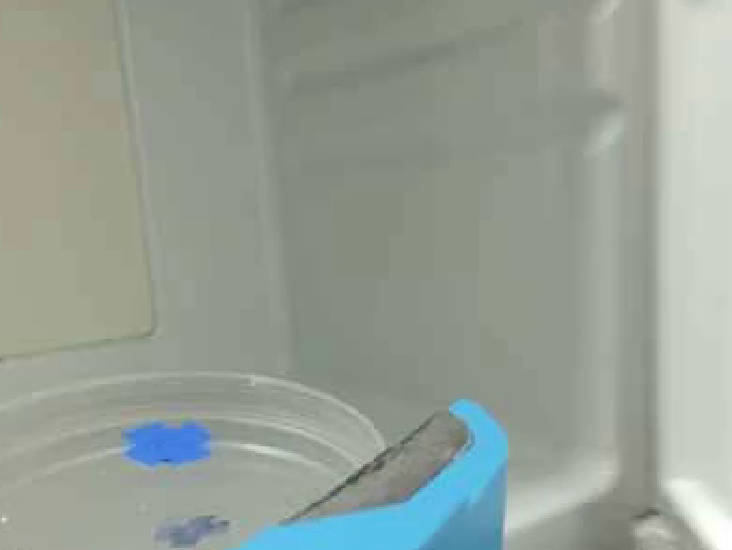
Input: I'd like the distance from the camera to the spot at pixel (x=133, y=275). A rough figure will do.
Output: 49 centimetres
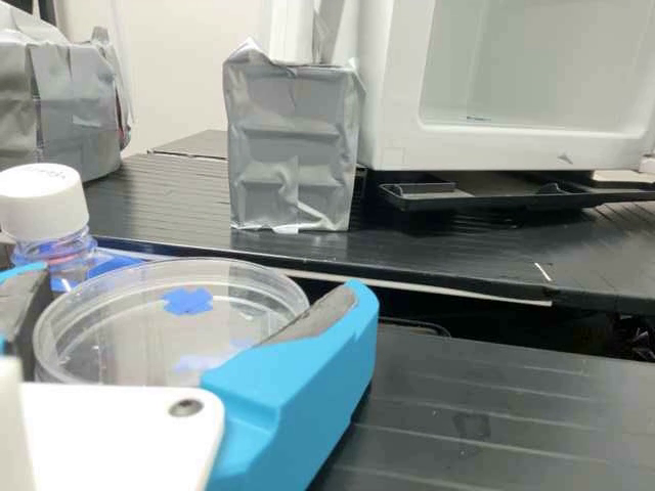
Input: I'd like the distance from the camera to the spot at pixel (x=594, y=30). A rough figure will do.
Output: 49 centimetres
